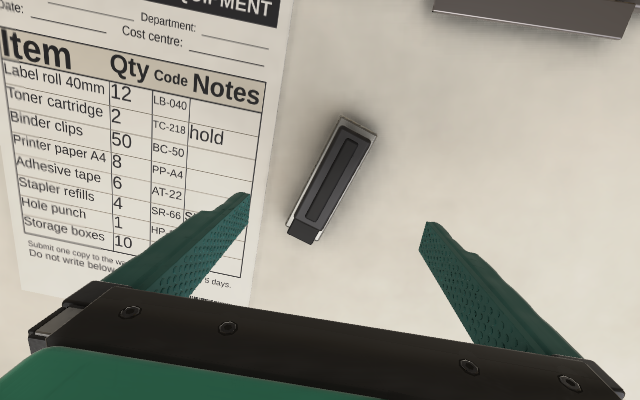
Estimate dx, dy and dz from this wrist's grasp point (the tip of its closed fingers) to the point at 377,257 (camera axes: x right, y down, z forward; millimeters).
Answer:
(56, 51, 120)

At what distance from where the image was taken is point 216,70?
0.904ft

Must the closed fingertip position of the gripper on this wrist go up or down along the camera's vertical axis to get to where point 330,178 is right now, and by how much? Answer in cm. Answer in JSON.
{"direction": "up", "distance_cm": 3.7}

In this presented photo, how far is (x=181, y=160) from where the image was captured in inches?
11.99

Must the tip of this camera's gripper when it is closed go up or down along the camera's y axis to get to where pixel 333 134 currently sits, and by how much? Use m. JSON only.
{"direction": "up", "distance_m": 0.080}

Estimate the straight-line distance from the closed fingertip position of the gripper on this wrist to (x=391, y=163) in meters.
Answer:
0.121

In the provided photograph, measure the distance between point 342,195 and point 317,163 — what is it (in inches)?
1.64

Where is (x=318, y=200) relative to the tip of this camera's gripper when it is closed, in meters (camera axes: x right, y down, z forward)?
(-0.013, -0.016, 0.068)

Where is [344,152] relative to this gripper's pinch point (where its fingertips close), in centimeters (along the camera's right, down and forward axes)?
(1.1, -6.0, 5.2)

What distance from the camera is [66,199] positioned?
1.071 ft

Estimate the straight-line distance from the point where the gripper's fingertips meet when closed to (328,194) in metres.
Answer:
0.069

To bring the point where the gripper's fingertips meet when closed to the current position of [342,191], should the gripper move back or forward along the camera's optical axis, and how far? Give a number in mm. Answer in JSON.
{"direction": "forward", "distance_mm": 66}

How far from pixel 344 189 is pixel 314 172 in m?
0.036

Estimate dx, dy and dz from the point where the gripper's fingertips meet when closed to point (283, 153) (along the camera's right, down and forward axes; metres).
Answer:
(-0.050, -0.066, 0.090)

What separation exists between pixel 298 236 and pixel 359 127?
0.416 ft

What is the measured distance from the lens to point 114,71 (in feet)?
0.923

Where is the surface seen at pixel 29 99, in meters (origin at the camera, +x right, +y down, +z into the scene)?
(-0.305, -0.106, 0.295)

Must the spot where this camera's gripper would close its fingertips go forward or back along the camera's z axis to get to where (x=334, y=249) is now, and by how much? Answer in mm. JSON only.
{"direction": "forward", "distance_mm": 120}

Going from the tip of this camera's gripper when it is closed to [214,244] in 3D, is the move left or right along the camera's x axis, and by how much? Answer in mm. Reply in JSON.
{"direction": "left", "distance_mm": 67}

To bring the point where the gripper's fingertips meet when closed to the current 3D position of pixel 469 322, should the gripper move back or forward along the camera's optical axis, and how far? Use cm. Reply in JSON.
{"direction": "back", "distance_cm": 7.8}
